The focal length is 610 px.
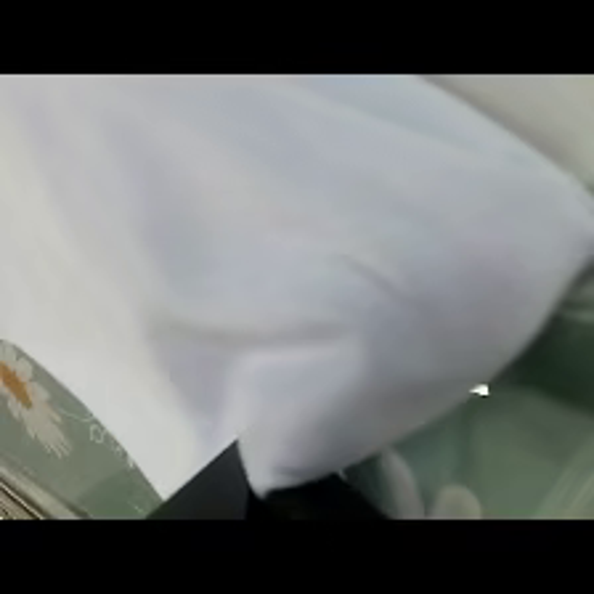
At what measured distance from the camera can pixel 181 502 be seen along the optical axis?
138 mm
